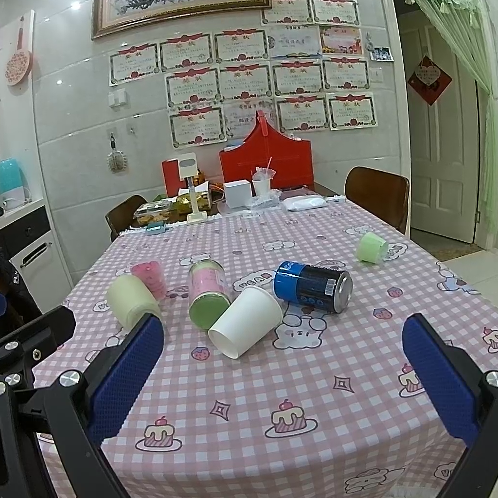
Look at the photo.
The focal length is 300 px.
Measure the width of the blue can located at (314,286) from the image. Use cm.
Approx. 6.3 cm

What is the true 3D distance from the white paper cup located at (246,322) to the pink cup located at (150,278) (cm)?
Approx. 24.4 cm

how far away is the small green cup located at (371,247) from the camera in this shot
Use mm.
Approx. 560 mm

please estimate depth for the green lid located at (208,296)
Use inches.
Approx. 16.4 in

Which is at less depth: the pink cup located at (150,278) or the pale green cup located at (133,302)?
The pale green cup

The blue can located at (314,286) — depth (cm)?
Approx. 43.7 cm

